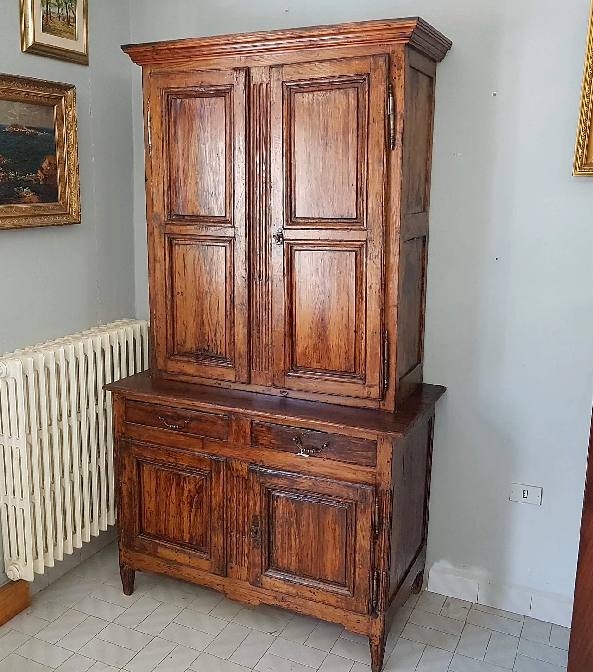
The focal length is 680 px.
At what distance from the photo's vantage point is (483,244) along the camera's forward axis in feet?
8.01

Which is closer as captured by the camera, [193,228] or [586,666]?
[586,666]

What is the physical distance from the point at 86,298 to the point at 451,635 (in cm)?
193

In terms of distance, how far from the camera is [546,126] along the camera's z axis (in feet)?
7.52

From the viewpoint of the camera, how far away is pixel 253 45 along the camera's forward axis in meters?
2.22

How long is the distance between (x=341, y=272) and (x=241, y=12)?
1.19 metres

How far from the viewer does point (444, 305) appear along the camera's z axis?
8.30ft

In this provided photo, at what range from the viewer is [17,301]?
2488 millimetres

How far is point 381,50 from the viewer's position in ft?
6.84

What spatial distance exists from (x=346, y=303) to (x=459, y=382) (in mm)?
593

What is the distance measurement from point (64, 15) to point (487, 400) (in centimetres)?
214

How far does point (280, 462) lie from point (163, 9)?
194 centimetres

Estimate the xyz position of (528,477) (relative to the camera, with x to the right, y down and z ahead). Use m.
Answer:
(0.85, 0.52, 2.50)

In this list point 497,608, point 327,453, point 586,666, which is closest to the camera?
point 586,666

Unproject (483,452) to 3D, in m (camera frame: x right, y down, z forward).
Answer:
(0.70, 0.44, 2.56)

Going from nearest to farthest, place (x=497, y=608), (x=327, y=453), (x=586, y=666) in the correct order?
(x=586, y=666) → (x=327, y=453) → (x=497, y=608)

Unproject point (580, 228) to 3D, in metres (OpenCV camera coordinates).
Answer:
(0.96, -0.36, 2.29)

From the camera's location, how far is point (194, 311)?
2.54 m

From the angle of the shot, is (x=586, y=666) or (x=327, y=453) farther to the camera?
(x=327, y=453)

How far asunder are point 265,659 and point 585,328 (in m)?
1.58

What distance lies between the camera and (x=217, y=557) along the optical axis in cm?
247

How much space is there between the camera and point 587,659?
1853mm

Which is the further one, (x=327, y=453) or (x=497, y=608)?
(x=497, y=608)
